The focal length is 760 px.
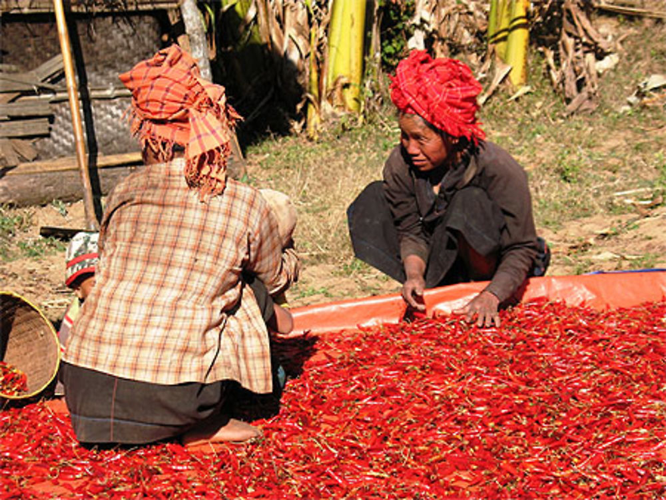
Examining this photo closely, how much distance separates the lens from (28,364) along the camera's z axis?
3.21 m

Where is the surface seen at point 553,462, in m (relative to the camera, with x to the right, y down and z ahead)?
(0.73, 0.70, 2.50)

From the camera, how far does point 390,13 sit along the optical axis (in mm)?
8336

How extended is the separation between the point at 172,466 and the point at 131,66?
15.1 feet

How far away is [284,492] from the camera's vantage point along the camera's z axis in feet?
8.02

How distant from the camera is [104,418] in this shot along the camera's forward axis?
254 centimetres

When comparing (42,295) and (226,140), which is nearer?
(226,140)

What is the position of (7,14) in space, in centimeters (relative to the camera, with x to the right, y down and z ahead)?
(-253, -183, 590)

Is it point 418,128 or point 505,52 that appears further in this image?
point 505,52

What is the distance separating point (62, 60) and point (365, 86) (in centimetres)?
305

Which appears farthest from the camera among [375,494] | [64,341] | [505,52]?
[505,52]

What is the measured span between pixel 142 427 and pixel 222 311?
47 cm

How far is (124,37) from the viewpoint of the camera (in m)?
6.30

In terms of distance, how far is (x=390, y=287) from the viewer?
487 cm

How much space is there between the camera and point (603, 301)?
3758 mm

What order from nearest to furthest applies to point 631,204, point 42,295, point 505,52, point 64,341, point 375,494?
1. point 375,494
2. point 64,341
3. point 42,295
4. point 631,204
5. point 505,52

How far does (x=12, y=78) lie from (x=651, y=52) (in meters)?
6.69

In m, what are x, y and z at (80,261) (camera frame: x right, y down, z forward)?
(-0.97, 0.04, 2.92)

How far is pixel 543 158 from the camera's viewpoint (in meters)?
6.94

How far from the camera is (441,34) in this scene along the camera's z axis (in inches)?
333

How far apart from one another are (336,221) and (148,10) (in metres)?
2.45

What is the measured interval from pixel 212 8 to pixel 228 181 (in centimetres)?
540

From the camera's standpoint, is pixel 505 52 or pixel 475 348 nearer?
pixel 475 348
